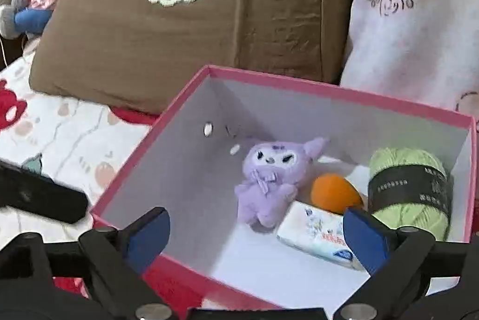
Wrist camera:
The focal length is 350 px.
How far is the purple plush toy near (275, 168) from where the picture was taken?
35.3 centimetres
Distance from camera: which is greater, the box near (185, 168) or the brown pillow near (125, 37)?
the brown pillow
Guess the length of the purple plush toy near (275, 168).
9.8 centimetres
